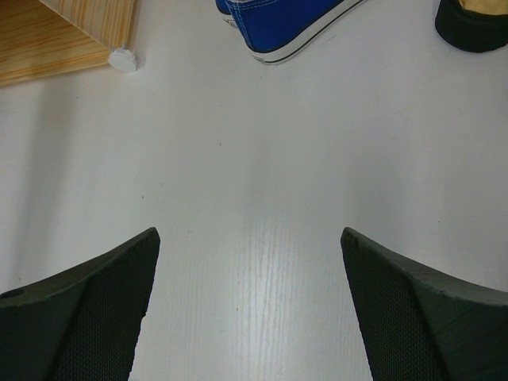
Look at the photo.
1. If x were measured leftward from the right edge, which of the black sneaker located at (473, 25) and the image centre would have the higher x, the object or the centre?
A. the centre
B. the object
A
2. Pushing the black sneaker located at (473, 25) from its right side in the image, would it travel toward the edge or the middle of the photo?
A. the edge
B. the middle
B
